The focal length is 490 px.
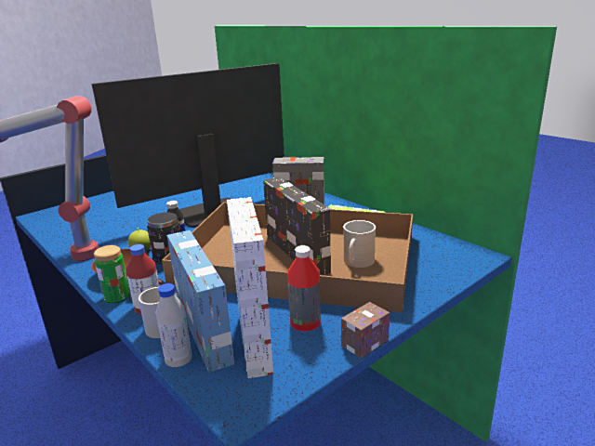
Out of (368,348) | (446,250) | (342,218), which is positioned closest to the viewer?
(368,348)

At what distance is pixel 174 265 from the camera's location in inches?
43.37

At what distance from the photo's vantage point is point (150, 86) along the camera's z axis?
1448 mm

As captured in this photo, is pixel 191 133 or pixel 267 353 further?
pixel 191 133

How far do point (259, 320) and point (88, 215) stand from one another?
109.6 centimetres

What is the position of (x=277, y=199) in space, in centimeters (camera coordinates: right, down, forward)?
(-5.6, -6.6, 135.9)

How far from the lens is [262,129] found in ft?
5.574

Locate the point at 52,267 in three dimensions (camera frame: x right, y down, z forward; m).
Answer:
(-0.942, 0.170, 1.877)

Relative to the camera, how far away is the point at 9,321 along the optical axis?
234.7 cm

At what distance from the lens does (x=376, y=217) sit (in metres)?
1.464

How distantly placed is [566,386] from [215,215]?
1.433 metres

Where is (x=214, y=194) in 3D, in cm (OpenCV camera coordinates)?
(-28.1, -9.6, 165.0)

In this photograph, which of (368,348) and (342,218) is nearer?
(368,348)

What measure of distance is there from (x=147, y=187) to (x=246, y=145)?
1.202ft

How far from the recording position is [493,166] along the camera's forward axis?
1.290 m

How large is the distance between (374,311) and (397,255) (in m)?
0.388

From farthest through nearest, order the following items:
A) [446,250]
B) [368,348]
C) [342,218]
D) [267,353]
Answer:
[342,218]
[446,250]
[368,348]
[267,353]

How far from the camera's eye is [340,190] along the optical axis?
176.8cm

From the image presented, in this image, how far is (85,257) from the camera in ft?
4.610

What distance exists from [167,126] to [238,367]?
0.852 m

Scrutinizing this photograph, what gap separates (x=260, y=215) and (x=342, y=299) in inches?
20.47

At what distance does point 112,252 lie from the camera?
3.803 ft
